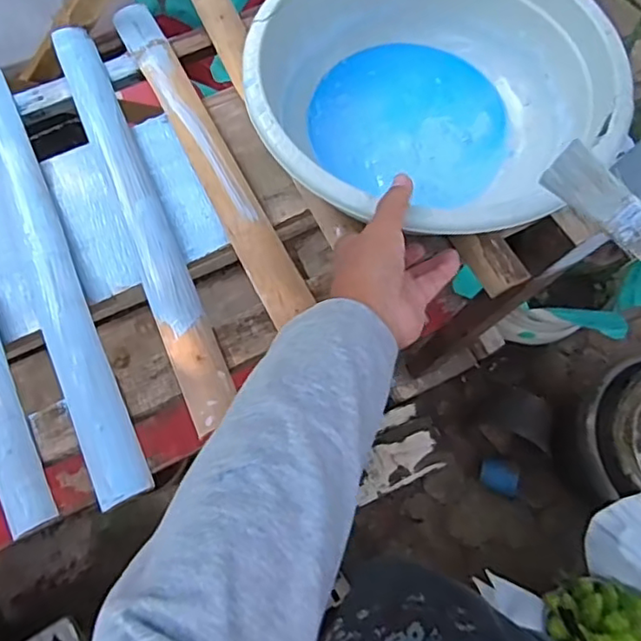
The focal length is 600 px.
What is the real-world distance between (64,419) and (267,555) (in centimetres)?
29.8

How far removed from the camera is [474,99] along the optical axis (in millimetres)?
588

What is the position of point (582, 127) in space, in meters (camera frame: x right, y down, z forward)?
(0.215, -0.162, 0.502)

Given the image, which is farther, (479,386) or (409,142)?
(479,386)

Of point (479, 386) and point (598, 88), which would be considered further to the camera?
point (479, 386)

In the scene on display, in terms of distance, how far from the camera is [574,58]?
52.1 cm

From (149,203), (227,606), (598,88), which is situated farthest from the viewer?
(149,203)

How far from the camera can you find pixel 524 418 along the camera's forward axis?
122.0 centimetres

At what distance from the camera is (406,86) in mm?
585

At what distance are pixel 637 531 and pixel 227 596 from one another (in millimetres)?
954

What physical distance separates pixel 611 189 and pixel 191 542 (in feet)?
0.932

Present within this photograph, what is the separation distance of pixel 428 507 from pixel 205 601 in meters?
1.085

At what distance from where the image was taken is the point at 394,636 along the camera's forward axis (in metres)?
0.546

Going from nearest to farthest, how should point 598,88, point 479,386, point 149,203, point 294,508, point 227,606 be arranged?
point 227,606
point 294,508
point 598,88
point 149,203
point 479,386

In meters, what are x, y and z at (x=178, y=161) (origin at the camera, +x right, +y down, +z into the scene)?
(-0.146, -0.164, 0.587)

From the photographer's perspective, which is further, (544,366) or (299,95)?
(544,366)

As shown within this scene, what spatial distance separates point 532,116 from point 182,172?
0.343 meters

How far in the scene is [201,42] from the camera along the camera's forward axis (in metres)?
0.630

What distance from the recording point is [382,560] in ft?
4.075

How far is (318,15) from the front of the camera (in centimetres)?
54.4

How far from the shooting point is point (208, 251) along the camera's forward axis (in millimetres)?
562

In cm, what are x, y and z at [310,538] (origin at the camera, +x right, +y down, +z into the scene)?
(-0.6, 9.5, 27.9)

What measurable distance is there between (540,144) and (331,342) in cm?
33.3
